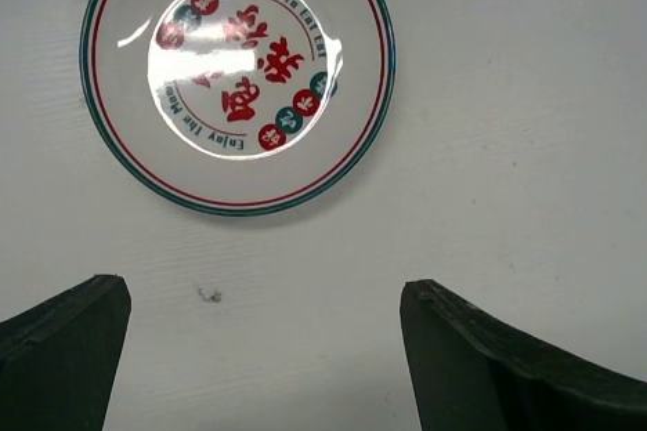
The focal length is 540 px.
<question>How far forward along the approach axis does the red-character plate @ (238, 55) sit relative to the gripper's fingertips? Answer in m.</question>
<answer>0.232 metres</answer>
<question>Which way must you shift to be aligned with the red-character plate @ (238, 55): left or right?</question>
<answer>left</answer>
